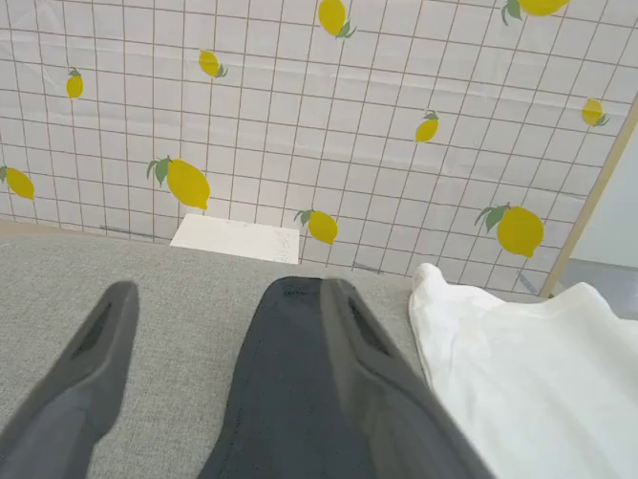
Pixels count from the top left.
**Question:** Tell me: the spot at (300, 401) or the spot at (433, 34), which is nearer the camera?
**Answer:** the spot at (300, 401)

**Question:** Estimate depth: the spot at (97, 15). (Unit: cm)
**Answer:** roughly 70.9 cm

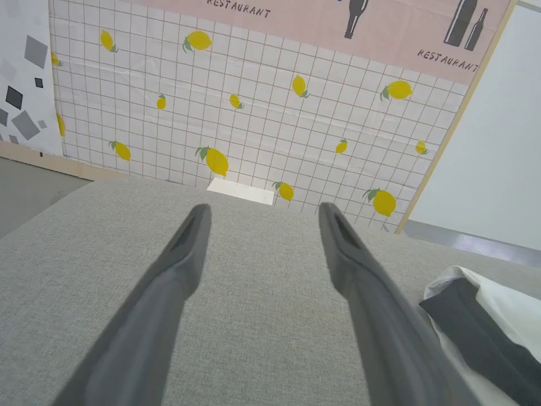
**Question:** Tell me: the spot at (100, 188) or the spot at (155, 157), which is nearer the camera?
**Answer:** the spot at (100, 188)

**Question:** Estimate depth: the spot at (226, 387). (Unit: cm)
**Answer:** roughly 20.3 cm

